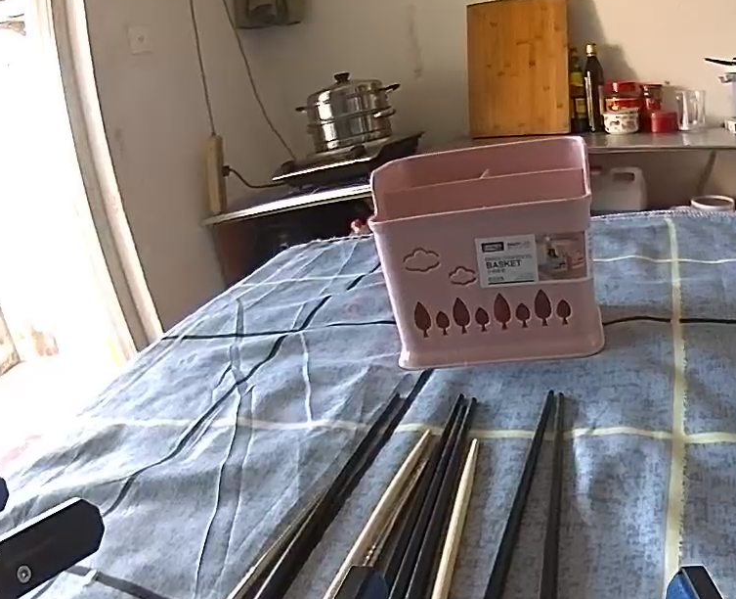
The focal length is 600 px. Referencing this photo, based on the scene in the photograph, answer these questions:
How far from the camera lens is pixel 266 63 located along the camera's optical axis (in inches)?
79.02

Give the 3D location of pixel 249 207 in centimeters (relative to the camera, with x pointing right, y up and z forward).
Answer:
(-35.3, 27.7, 174.1)

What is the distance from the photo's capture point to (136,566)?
0.294 metres

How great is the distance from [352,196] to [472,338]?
1189mm

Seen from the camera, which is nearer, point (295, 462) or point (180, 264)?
point (295, 462)

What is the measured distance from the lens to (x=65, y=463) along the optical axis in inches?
17.56

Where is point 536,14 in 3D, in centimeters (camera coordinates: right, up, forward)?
(43.2, 86.5, 160.0)

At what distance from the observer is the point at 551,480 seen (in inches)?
10.71

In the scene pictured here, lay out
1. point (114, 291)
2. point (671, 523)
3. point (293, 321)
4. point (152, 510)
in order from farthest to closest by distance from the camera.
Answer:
point (114, 291)
point (293, 321)
point (152, 510)
point (671, 523)

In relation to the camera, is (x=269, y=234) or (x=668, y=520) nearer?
(x=668, y=520)

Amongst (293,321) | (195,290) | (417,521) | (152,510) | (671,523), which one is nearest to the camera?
(671,523)

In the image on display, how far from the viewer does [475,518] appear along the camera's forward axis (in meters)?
0.266

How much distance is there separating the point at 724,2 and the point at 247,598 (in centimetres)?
182.7

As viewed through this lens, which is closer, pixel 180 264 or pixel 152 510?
pixel 152 510

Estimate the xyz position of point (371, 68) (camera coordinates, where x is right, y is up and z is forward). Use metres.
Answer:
(-0.024, 0.781, 1.937)

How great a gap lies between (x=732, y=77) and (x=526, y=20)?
0.621 meters

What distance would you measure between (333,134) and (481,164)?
131.4cm

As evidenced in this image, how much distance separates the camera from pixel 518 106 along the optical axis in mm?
1701

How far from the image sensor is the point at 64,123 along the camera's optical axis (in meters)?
1.481

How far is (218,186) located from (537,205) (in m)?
1.559

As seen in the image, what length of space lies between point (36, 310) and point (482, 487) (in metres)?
3.810

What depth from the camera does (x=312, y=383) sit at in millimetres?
447

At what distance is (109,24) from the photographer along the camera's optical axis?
4.788ft
